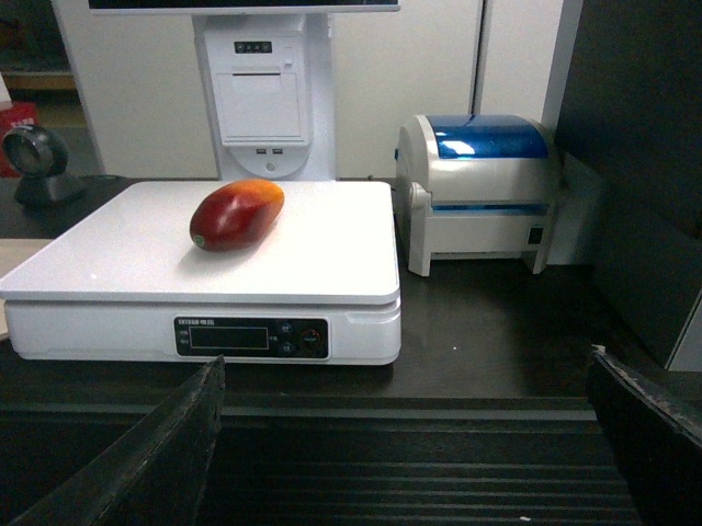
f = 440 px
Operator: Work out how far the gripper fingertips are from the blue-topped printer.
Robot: 43.3 centimetres
